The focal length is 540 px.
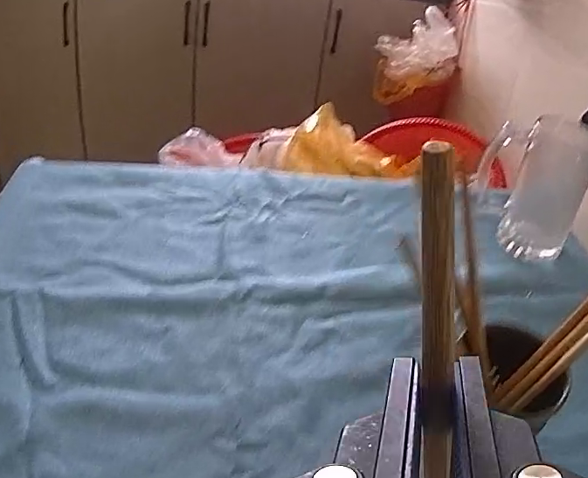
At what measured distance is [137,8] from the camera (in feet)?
4.462

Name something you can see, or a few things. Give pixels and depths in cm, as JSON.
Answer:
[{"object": "blue-clothed tabletop", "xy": [136, 317], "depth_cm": 45.4}, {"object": "dark holder", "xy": [534, 378], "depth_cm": 31.9}]

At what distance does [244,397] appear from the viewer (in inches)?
15.77

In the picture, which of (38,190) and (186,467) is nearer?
(186,467)

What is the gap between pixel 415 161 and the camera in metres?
1.018

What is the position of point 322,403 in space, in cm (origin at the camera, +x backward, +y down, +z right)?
(-40.2, 12.6, 1.9)

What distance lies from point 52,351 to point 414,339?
315mm

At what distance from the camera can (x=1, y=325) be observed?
0.427 m

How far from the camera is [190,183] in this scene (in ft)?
2.020

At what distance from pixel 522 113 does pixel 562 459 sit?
2.526 feet

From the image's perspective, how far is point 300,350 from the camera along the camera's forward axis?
443mm

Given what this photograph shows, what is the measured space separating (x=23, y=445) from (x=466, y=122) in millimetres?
1181

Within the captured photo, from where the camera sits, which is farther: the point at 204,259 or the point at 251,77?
the point at 251,77

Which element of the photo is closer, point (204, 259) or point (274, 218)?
point (204, 259)

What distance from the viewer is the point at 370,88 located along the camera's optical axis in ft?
4.996

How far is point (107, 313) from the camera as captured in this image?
453 mm

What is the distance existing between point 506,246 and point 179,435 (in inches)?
16.09

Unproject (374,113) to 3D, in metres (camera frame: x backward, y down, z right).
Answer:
(-1.565, -0.376, 0.232)
